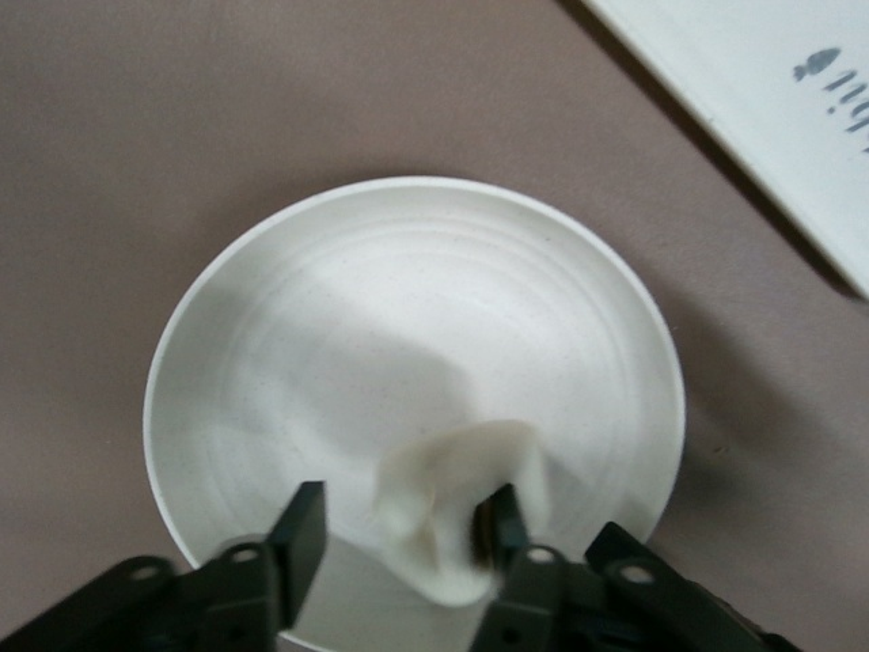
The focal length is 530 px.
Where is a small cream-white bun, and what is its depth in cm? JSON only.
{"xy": [454, 504], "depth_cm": 15.2}
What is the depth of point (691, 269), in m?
0.204
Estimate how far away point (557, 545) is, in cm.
19.6
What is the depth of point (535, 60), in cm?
18.6
